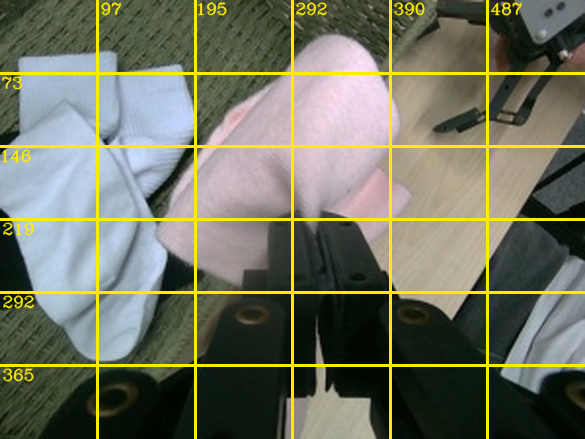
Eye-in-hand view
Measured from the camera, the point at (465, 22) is 41.9 centimetres away.
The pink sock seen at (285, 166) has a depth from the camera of 11.6 centimetres.
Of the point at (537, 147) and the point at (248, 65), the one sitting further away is the point at (537, 147).
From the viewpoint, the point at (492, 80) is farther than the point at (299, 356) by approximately 33.7 centimetres.
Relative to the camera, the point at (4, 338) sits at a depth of 27.5 centimetres.
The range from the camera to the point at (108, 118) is 29.5 centimetres.
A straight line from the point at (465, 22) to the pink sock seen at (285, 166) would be 39.0 centimetres long.
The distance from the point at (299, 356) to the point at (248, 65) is 31.0 centimetres.
